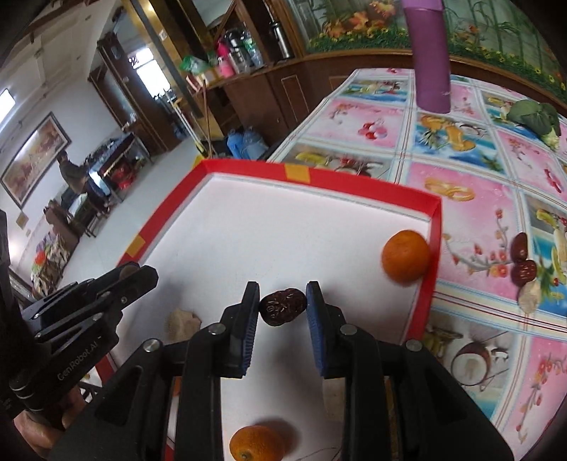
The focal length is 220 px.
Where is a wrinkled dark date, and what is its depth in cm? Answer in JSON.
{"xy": [282, 307], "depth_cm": 11.5}
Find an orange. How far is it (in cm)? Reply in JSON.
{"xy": [406, 256], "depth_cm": 11.1}
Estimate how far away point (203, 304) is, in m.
0.163
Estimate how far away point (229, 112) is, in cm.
181.1
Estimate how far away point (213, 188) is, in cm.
25.3
